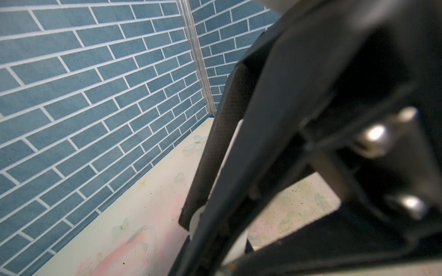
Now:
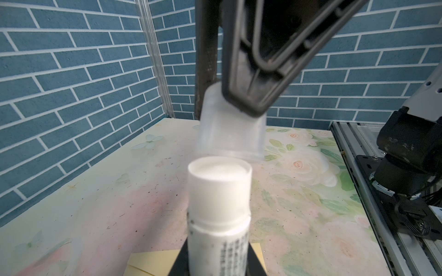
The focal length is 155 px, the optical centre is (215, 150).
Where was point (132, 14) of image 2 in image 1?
[178, 26]
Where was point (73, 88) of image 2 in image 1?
[138, 103]
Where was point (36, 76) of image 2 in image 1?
[115, 98]
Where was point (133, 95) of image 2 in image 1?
[182, 100]
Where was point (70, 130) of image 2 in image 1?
[138, 137]
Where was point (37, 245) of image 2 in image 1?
[125, 228]
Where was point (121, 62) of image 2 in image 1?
[171, 73]
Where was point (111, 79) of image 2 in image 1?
[164, 89]
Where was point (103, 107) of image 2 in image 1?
[160, 115]
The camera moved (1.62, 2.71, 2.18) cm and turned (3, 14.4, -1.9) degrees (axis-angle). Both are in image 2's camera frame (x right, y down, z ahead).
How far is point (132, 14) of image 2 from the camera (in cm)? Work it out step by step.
Same point in image 1: (178, 26)
Lens distortion: small, but non-square pixels can throw off triangulation
Depth ≈ 57.8 cm
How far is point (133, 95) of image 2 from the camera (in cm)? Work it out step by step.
Same point in image 1: (182, 100)
Lens distortion: small
Corrected for the turn = (182, 100) rotated by (-3, -14.4, 1.9) degrees = (141, 103)
Shift in x = 141 − 133 = 8 px, too small to triangulate
Depth ≈ 62.6 cm
